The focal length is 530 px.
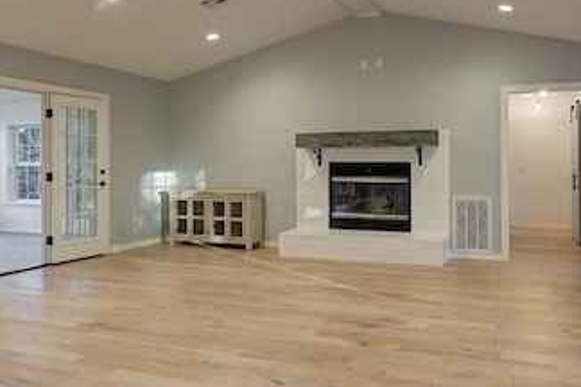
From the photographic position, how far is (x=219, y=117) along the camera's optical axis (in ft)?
26.0

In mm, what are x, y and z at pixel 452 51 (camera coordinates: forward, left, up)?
(6342, -2039, 1787)

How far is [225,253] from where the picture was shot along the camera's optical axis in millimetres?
7176

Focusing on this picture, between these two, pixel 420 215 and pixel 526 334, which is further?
pixel 420 215

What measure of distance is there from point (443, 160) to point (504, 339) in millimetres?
3222

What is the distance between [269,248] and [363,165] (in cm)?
181

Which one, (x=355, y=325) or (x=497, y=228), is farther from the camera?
(x=497, y=228)

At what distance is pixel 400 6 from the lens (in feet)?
20.1

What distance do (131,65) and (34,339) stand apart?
442 cm

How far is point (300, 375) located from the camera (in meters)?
3.01

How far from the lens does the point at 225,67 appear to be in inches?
309

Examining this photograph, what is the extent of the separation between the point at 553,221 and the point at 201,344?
750cm

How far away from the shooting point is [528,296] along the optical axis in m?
4.54

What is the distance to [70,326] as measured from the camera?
4.09 meters

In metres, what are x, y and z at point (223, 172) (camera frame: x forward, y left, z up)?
(7.97, 0.96, 0.33)

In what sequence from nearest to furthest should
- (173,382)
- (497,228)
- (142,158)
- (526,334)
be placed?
(173,382) < (526,334) < (497,228) < (142,158)

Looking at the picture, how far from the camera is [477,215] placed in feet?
20.8

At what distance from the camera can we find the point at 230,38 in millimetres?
6874

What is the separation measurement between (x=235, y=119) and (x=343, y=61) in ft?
6.03

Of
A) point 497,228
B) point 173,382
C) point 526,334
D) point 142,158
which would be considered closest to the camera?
point 173,382

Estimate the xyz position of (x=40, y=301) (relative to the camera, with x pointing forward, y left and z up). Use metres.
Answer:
(4.87, 2.12, -0.91)

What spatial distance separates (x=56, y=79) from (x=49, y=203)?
147cm

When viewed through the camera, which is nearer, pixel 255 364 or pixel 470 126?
pixel 255 364
